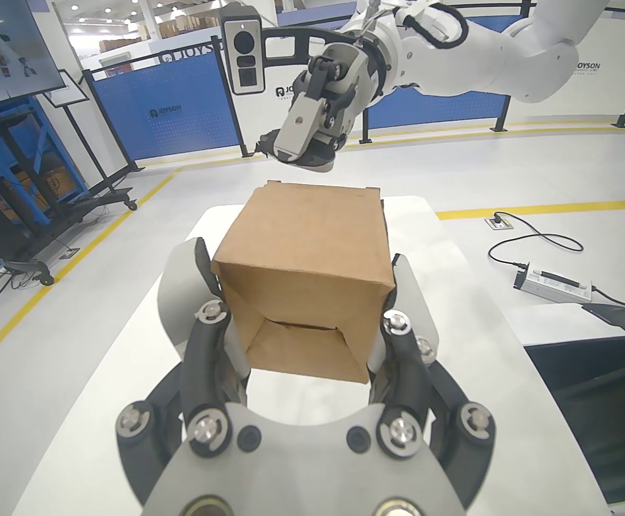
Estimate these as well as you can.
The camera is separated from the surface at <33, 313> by 1.34 metres.
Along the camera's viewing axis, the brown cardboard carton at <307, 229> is 0.13 metres out.
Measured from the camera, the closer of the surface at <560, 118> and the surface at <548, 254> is the surface at <548, 254>.
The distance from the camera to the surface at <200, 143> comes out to 2.97 metres.
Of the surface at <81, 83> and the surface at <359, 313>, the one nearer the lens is the surface at <359, 313>.
